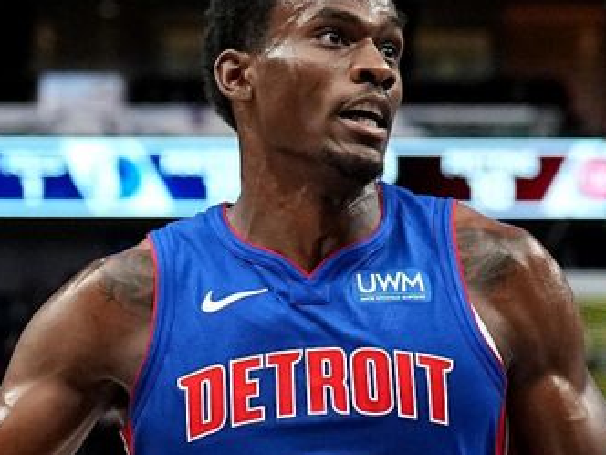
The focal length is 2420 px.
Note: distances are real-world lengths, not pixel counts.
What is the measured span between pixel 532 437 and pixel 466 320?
22cm

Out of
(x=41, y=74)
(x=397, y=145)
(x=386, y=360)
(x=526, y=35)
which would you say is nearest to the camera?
(x=386, y=360)

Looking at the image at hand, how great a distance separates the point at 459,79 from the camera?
22081 mm

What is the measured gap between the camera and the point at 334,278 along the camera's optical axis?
3771mm

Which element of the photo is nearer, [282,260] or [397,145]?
[282,260]

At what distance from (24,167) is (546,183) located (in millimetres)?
3689

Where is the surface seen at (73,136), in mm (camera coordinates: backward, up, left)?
(-17105, 644, 1618)

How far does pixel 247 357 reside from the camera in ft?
12.0

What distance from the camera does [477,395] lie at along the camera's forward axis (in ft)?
12.0

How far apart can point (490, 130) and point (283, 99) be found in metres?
13.4

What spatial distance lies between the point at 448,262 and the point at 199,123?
13.6 meters

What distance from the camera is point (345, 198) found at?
3.82 metres

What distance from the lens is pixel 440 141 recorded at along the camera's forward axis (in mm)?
16781

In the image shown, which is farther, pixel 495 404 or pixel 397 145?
pixel 397 145

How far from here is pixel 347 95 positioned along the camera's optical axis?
3723mm

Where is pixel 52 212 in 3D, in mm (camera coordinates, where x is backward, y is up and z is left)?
(-16997, 103, 1765)

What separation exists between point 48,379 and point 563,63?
68.9 ft

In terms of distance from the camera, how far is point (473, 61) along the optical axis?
24102 millimetres

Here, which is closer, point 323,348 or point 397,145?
point 323,348

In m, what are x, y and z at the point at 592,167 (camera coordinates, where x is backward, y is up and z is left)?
(-16.91, 0.42, -2.02)

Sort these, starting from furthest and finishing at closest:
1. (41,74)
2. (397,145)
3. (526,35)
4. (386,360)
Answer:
(526,35), (41,74), (397,145), (386,360)

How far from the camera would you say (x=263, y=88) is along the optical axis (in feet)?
12.5

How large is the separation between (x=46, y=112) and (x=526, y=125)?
3461 mm
